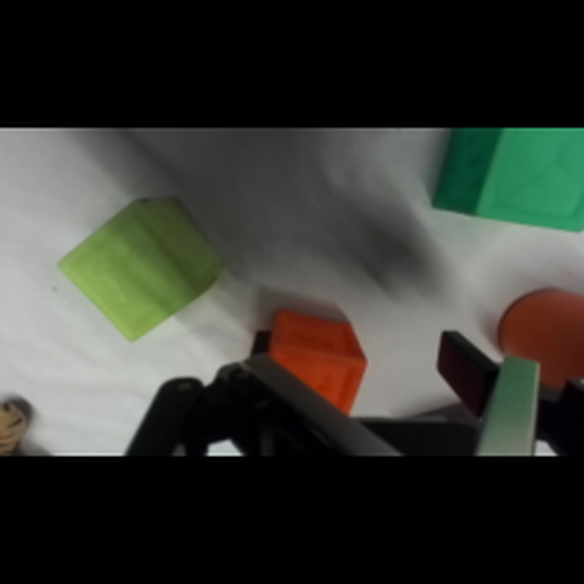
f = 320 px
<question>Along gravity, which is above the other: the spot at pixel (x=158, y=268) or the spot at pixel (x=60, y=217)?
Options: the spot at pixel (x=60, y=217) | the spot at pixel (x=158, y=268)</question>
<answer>the spot at pixel (x=158, y=268)</answer>
